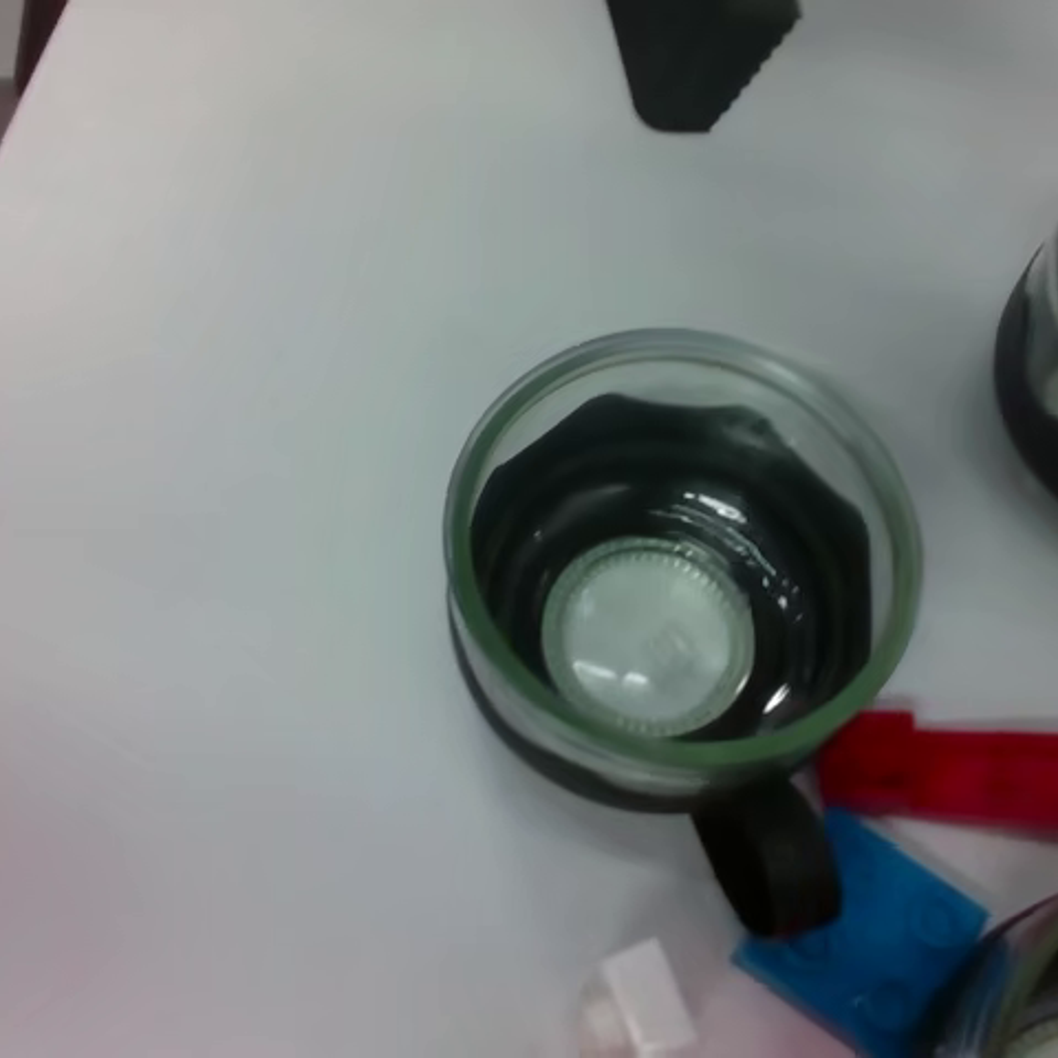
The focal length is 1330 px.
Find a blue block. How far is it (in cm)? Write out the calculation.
Location: (865, 975)
Edge pixels: (813, 1016), (914, 863)
Apparent size = sqrt((914 - 813)^2 + (1016 - 863)^2) = 183 px
Real size ≈ 3.1 cm
Distance = focal length * real size / apparent size = 1330 * 3.1 / 183 = 22.5 cm
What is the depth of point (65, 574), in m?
0.250
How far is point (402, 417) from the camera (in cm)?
27.0
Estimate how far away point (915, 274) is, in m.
0.297
